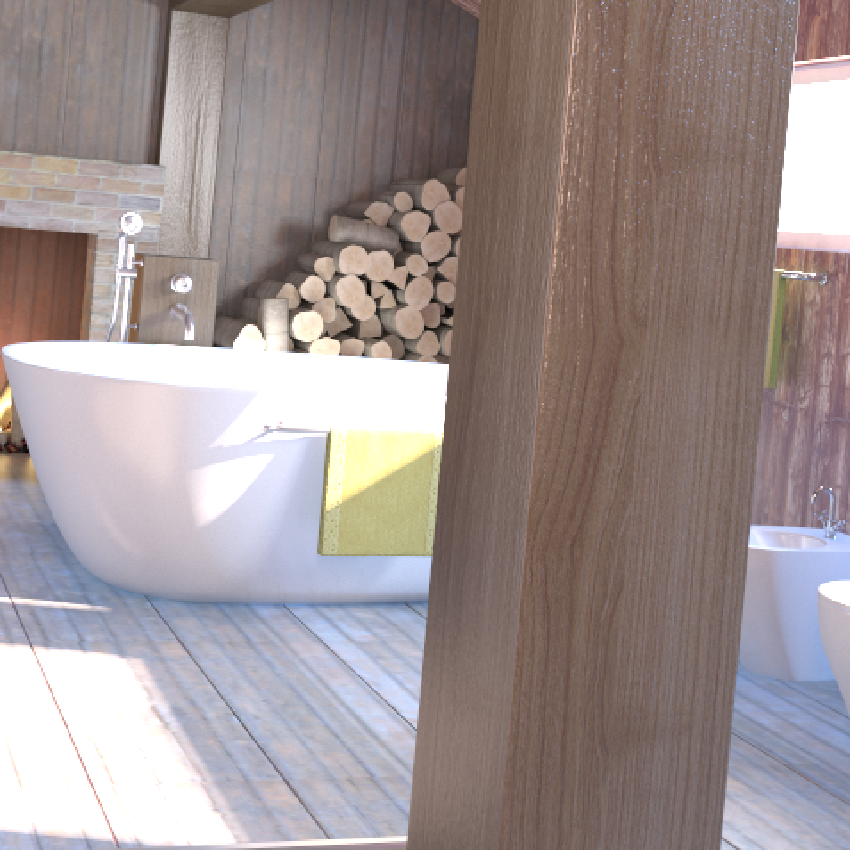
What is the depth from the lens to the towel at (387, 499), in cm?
445.0
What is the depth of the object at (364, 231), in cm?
689.0
